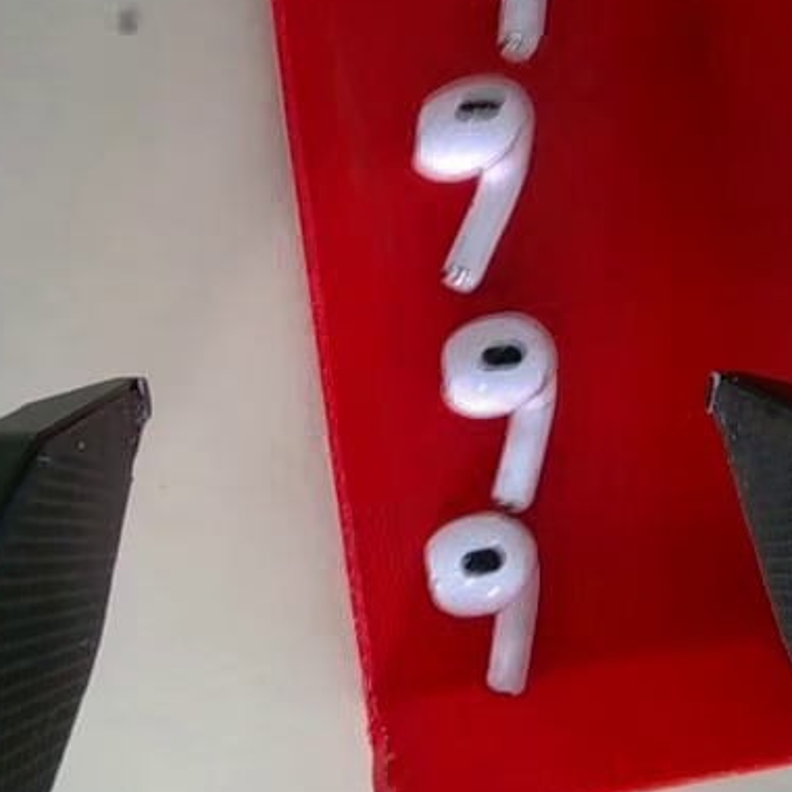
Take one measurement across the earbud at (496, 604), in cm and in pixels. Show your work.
Actual size ≈ 1.8 cm
Edge pixels: (436, 604), (536, 604)
Size in pixels = 536 − 436 = 100 px
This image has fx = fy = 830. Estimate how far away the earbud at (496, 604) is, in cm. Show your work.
Distance = focal length × actual size / size in pixels = 830 × 1.8 / 100 = 14.9 cm
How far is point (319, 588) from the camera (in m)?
0.158
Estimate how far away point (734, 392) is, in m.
0.099
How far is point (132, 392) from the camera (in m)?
0.099
